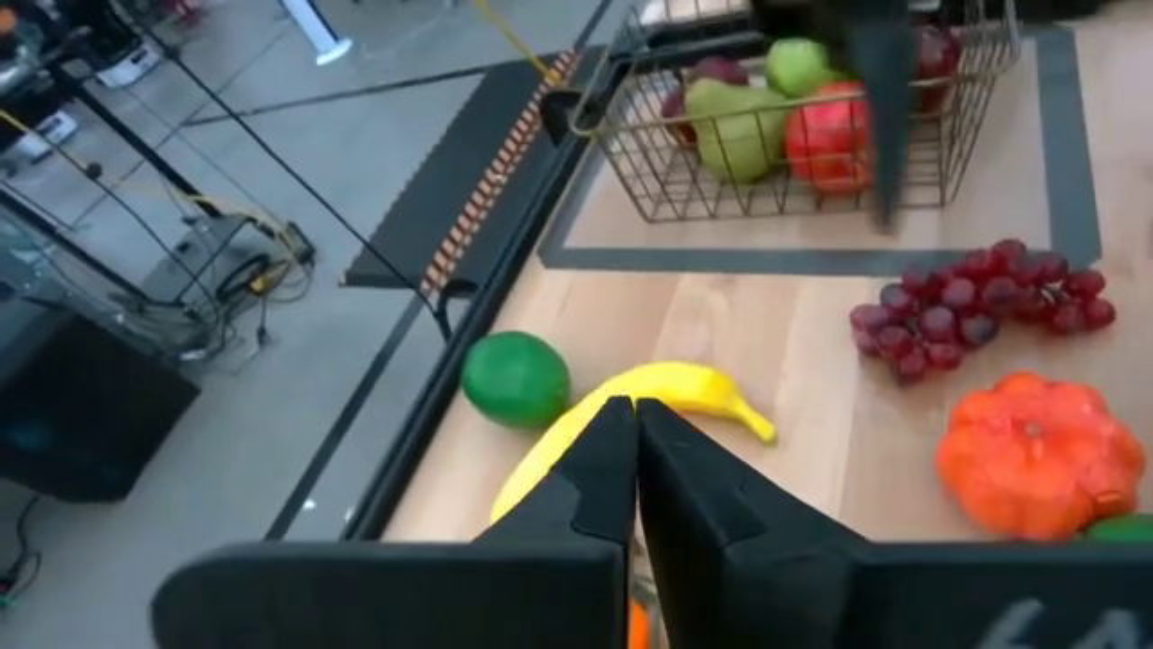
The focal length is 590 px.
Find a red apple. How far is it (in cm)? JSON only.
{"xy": [939, 45], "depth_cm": 42.1}
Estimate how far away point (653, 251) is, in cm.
50.3
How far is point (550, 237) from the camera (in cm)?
56.7
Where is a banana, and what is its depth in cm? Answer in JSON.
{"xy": [694, 388], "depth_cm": 37.3}
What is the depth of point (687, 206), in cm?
52.2
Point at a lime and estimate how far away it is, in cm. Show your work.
Pixel: (514, 375)
Edges: (462, 380), (568, 380)
Span in pixels = 568 - 462 = 106 px
True span ≈ 7.5 cm
Distance = focal length × true span / span in pixels = 590 × 7.5 / 106 = 41.7 cm
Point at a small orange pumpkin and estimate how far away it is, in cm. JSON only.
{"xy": [1038, 457], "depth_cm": 25.2}
